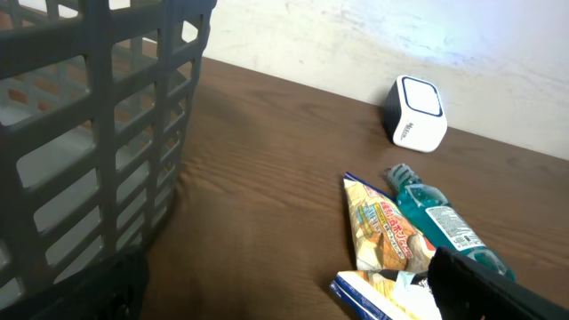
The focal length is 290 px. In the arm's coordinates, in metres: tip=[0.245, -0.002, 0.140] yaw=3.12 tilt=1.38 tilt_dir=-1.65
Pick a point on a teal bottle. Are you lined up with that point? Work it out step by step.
Teal bottle: at (423, 204)
Spot straight below the gripper: below the picture
Error right in the picture ~ 0.199 m
Error up in the picture ~ 0.181 m
Picture right, in the arm's axes = (cos(yaw), sin(yaw)) = (cos(3.12), sin(3.12)) = (-1.000, 0.022)
Picture up, in the arm's axes = (-sin(yaw), cos(yaw)) = (-0.022, -1.000)
Move = error right * picture right + error up * picture up = 0.199 * (-1.000, 0.022) + 0.181 * (-0.022, -1.000) = (-0.203, -0.177) m
Goal = tip + move = (0.245, -0.002) + (-0.203, -0.177) = (0.042, -0.179) m
Length of the move = sqrt((-0.203)**2 + (-0.177)**2) = 0.269 m
Lined up (within 0.02 m)? 0.269 >= 0.02, so no
